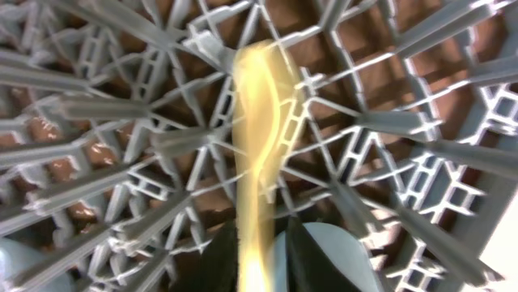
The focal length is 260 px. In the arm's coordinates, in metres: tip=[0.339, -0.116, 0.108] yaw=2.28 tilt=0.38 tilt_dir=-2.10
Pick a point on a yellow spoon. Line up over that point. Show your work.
Yellow spoon: pixel (272, 110)
Where the gripper would land: (274, 183)
Error right in the picture ~ -0.001 m
Error up in the picture ~ 0.051 m
Picture right, in the arm's axes = (cos(yaw), sin(yaw)) = (cos(2.28), sin(2.28)) = (-0.651, 0.759)
Picture up, in the arm's axes = (-sin(yaw), cos(yaw)) = (-0.759, -0.651)
Move = error right * picture right + error up * picture up = -0.001 * (-0.651, 0.759) + 0.051 * (-0.759, -0.651) = (-0.038, -0.034) m
Goal = tip + move = (0.339, -0.116) + (-0.038, -0.034) = (0.301, -0.150) m
Distance to move = sqrt((-0.038)**2 + (-0.034)**2) = 0.051 m
Lined up before the move (within 0.02 m)? 0.051 >= 0.02, so no
